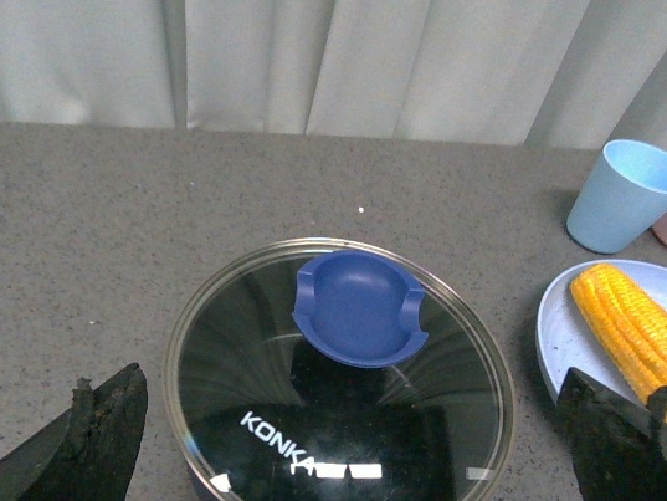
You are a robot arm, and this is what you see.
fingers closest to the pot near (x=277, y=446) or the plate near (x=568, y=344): pot
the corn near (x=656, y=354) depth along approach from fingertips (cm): 18.6
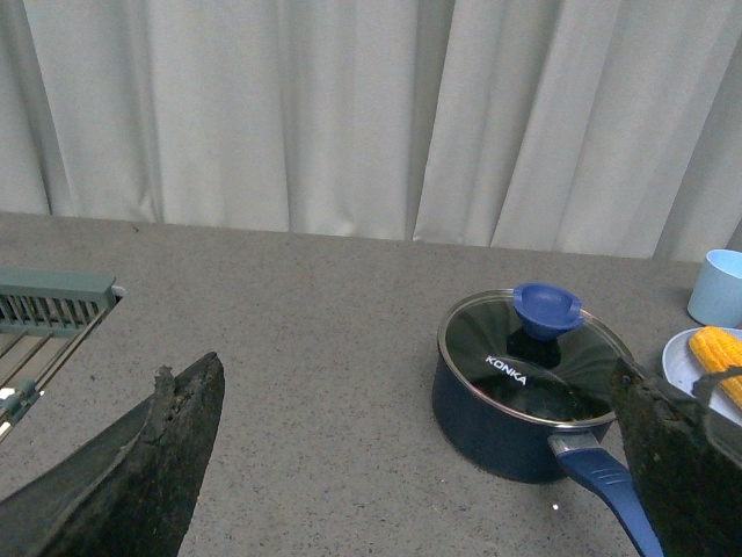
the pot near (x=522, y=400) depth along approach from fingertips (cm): 18.5
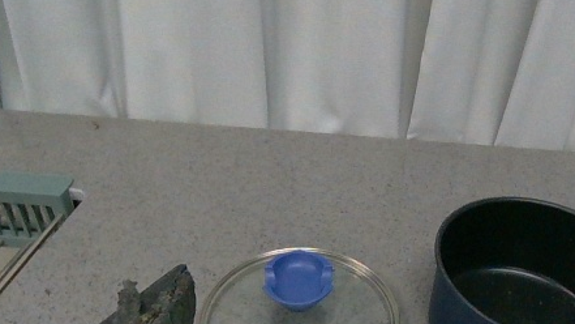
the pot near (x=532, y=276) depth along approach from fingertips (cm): 31.4
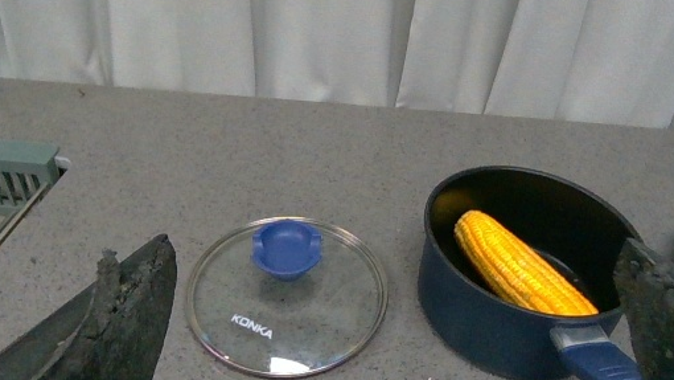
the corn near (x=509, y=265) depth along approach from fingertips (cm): 23.1
